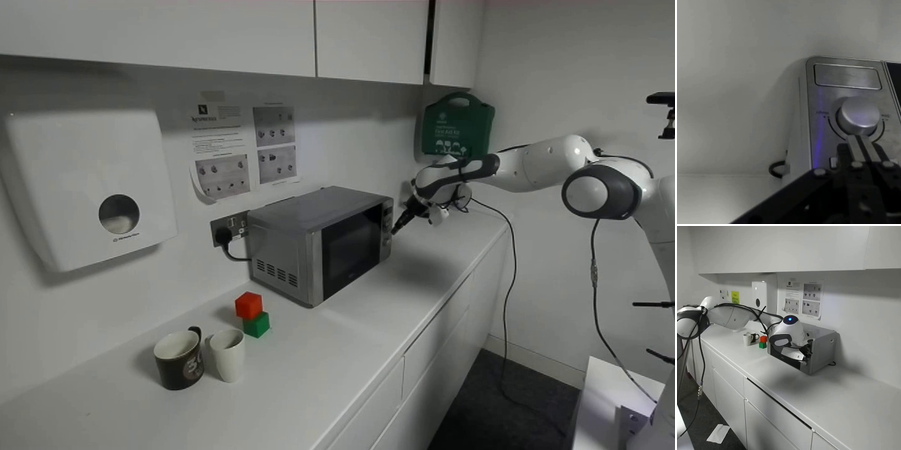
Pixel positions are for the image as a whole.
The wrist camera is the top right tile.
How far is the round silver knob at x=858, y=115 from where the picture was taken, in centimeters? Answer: 18.8 centimeters
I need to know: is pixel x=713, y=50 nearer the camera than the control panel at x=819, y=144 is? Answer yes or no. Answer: No
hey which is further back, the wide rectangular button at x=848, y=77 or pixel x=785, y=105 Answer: Pixel x=785, y=105
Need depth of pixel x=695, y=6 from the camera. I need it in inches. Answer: 8.6 inches
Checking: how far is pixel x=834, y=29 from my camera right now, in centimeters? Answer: 23.2 centimeters
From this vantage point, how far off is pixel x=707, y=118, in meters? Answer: 0.335 meters
